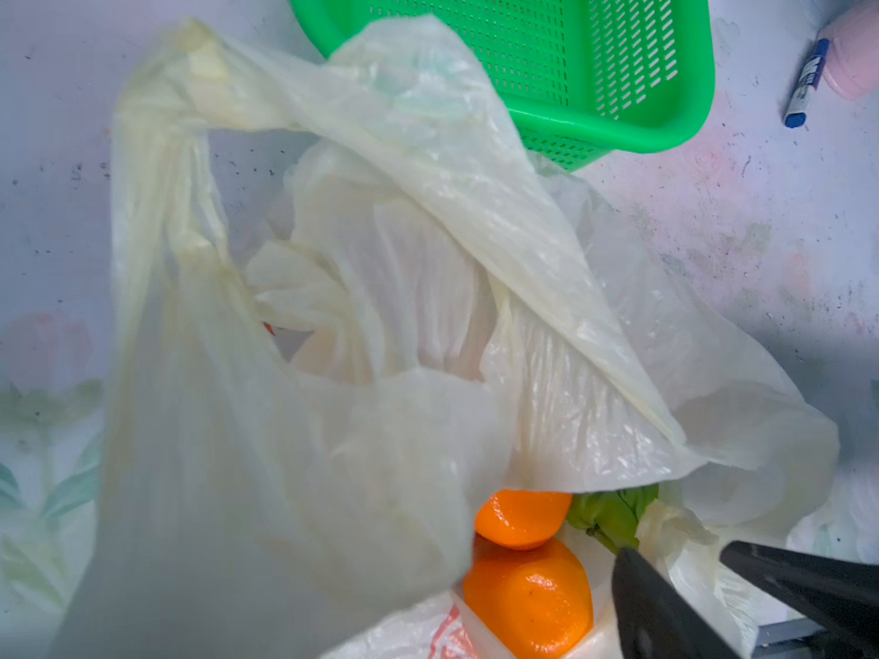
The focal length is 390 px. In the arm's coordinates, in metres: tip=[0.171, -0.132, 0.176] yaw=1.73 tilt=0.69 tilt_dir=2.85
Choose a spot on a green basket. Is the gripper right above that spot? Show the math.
Green basket: pixel (587, 35)
Where the gripper would land: (366, 463)
Error right in the image ≈ 0.178 m
Error up in the image ≈ 0.331 m
Image right, in the arm's axes = (cos(yaw), sin(yaw)) = (cos(1.73), sin(1.73)) = (-0.159, 0.987)
Image up, in the arm's axes = (-sin(yaw), cos(yaw)) = (-0.987, -0.159)
Move = error right · image right + error up · image up = 0.178 · (-0.159, 0.987) + 0.331 · (-0.987, -0.159) = (-0.355, 0.123) m
New position = tip + move = (0.171, -0.132) + (-0.355, 0.123) = (-0.184, -0.009) m
Length of the move = √((-0.355)² + 0.123²) = 0.376 m
Lined up (within 0.02 m)? 0.376 ≥ 0.02, so no
